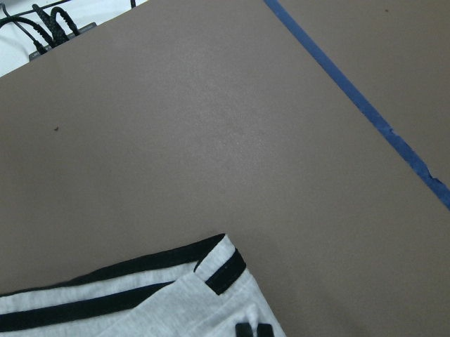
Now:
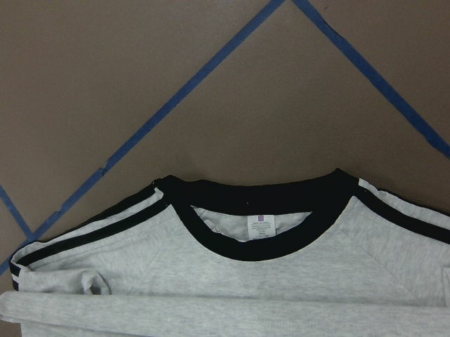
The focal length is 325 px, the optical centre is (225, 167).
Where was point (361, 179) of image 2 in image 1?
out of view
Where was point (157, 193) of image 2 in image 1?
out of view
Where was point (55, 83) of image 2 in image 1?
out of view
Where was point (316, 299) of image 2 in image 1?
out of view
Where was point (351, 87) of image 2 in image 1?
out of view
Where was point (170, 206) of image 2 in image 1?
out of view
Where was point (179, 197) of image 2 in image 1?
out of view
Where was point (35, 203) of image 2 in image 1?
out of view
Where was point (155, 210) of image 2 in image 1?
out of view
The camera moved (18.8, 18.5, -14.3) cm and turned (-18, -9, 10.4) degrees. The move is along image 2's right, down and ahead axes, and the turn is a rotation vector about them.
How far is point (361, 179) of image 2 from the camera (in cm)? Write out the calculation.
Same point in image 1: out of view, so can't triangulate
Estimated depth ~ 28.3 cm
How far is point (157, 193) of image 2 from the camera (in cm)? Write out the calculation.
Same point in image 1: out of view, so can't triangulate
Estimated depth ~ 33.7 cm
